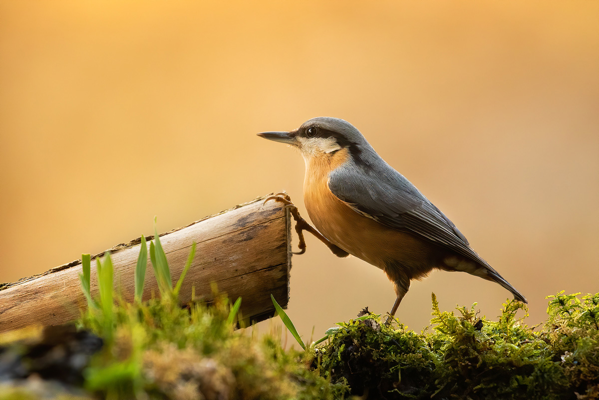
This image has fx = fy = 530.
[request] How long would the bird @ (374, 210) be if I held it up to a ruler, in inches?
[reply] 5.6 inches
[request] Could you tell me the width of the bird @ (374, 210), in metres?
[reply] 0.047 metres
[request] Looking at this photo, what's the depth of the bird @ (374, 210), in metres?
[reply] 0.238 metres
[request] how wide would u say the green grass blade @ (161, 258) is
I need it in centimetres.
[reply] 0.4 centimetres
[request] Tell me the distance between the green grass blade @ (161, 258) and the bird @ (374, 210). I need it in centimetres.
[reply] 9.8 centimetres
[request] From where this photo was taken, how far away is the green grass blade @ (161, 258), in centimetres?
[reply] 18.9 centimetres
